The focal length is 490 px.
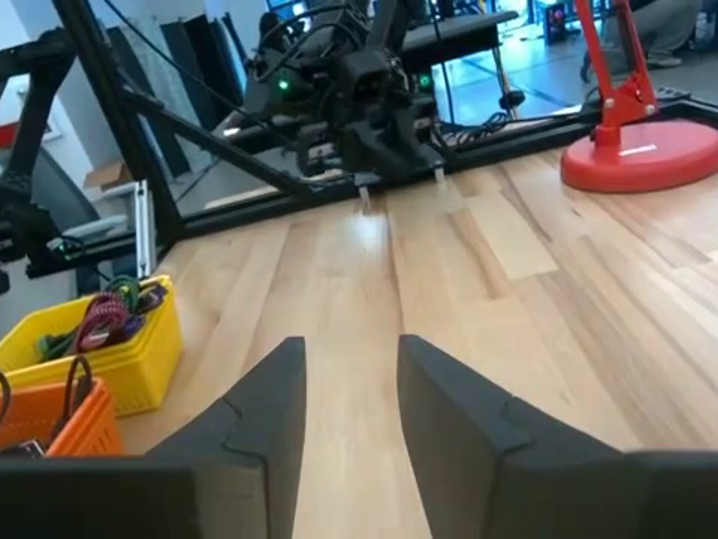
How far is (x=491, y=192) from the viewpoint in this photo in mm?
604

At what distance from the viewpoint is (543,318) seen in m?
0.369

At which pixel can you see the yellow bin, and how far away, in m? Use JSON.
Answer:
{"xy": [120, 348], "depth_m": 0.333}

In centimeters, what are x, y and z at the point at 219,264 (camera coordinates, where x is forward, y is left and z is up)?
(62.0, 18.4, 0.7)

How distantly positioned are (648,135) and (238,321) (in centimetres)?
48.4

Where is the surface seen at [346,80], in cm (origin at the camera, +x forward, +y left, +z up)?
(53.7, 1.5, 20.9)

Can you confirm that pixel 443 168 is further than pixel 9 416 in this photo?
Yes

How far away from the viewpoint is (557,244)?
458 millimetres

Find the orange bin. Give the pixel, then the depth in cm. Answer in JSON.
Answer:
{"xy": [15, 427], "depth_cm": 31.7}

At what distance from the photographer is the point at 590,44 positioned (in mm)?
525

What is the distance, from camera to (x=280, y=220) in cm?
71.6

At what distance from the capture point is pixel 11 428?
1.044 ft

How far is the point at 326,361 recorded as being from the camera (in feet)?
1.256

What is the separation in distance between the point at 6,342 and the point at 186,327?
161mm

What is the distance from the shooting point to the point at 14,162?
27.98 inches

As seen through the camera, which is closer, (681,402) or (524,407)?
(524,407)

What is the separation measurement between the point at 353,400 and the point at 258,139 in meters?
0.925

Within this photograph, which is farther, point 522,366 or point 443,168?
point 443,168

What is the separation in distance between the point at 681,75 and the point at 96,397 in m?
4.695
